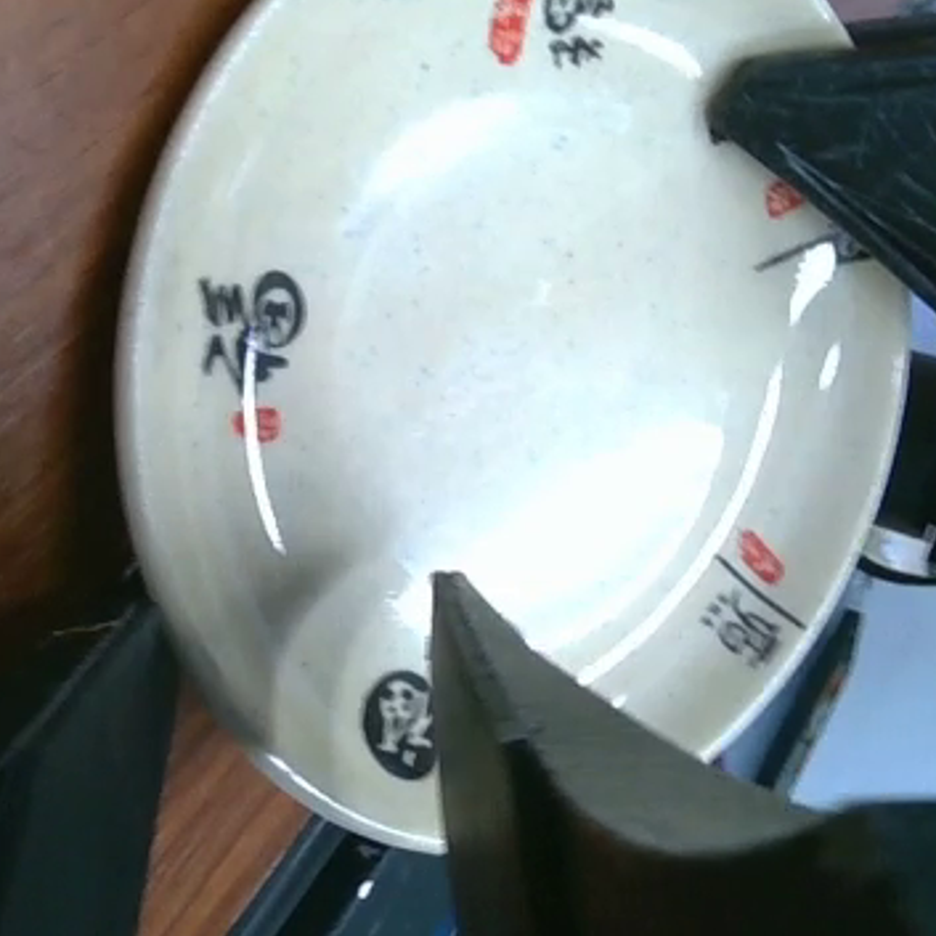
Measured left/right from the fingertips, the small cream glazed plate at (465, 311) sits 2.6 cm to the right.
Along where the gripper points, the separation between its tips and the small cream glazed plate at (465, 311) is 4.5 cm.
